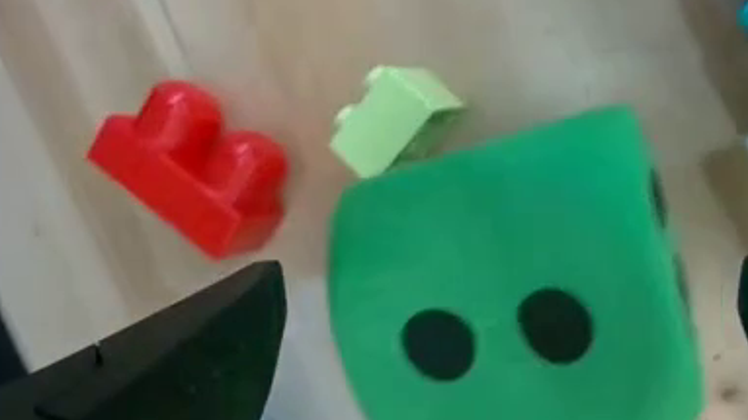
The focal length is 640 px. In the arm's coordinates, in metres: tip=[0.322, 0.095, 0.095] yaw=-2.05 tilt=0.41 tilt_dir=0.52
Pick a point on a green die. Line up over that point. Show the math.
Green die: at (512, 325)
Spot straight below the gripper: (558, 259)
Error right in the picture ≈ -0.010 m
Error up in the picture ≈ -0.015 m
Picture right, in the arm's axes = (cos(yaw), sin(yaw)) = (cos(-2.05), sin(-2.05)) = (-0.461, -0.887)
Picture up, in the arm's axes = (-sin(yaw), cos(yaw)) = (0.887, -0.461)
Move = error right × picture right + error up × picture up = -0.010 × (-0.461, -0.887) + (-0.015) × (0.887, -0.461) = (-0.009, 0.016) m
Target = tip + move = (0.322, 0.095) + (-0.009, 0.016) = (0.313, 0.111) m
Length of the move = √((-0.009)² + 0.016²) = 0.018 m
Lined up before moving (within 0.02 m)? 0.018 < 0.02, so yes
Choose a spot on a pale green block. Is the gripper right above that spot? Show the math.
Pale green block: at (389, 127)
Spot straight below the gripper: (558, 259)
Error right in the picture ≈ -0.061 m
Error up in the picture ≈ 0.024 m
Picture right, in the arm's axes = (cos(yaw), sin(yaw)) = (cos(-2.05), sin(-2.05)) = (-0.461, -0.887)
Picture up, in the arm's axes = (-sin(yaw), cos(yaw)) = (0.887, -0.461)
Move = error right × picture right + error up × picture up = -0.061 × (-0.461, -0.887) + 0.024 × (0.887, -0.461) = (0.049, 0.043) m
Target = tip + move = (0.322, 0.095) + (0.049, 0.043) = (0.371, 0.138) m
Length of the move = √(0.049² + 0.043²) = 0.065 m
Lined up (within 0.02 m)? 0.065 ≥ 0.02, so no
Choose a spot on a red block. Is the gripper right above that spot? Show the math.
Red block: at (204, 172)
Spot straight below the gripper: (558, 259)
Error right in the picture ≈ -0.134 m
Error up in the picture ≈ 0.006 m
Picture right, in the arm's axes = (cos(yaw), sin(yaw)) = (cos(-2.05), sin(-2.05)) = (-0.461, -0.887)
Picture up, in the arm's axes = (-sin(yaw), cos(yaw)) = (0.887, -0.461)
Move = error right × picture right + error up × picture up = -0.134 × (-0.461, -0.887) + 0.006 × (0.887, -0.461) = (0.067, 0.116) m
Target = tip + move = (0.322, 0.095) + (0.067, 0.116) = (0.389, 0.211) m
Length of the move = √(0.067² + 0.116²) = 0.134 m
Lined up (within 0.02 m)? 0.134 ≥ 0.02, so no
